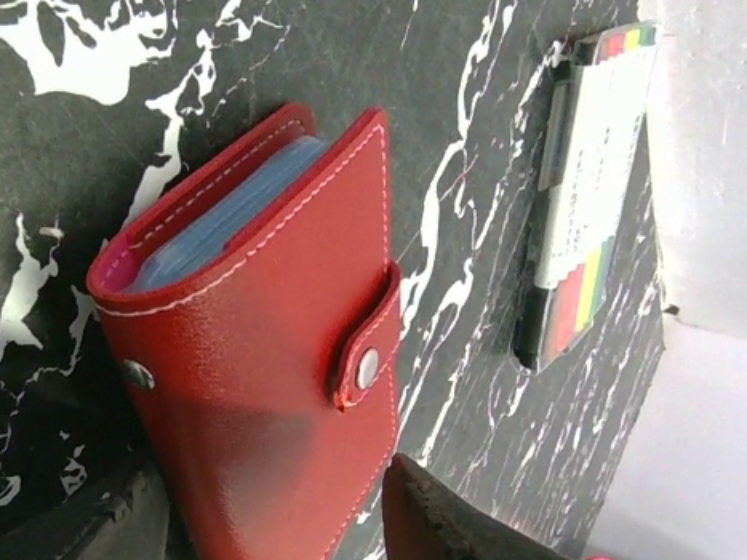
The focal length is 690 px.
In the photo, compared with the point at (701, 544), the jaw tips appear higher.
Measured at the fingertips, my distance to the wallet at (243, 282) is 50mm.
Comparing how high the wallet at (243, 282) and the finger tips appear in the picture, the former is higher.
